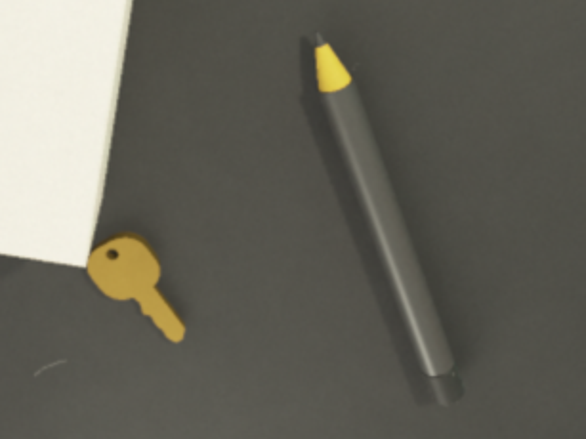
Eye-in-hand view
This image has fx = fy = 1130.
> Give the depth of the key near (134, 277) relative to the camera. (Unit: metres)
That's 0.347 metres.
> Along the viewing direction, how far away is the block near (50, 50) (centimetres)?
27.1 centimetres from the camera.
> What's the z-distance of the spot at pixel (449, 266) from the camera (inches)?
13.9 inches.
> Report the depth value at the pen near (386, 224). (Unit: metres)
Depth: 0.333 metres.
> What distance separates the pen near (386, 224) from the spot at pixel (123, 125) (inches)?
Around 3.2 inches.
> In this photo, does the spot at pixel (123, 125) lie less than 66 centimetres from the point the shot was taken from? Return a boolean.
True
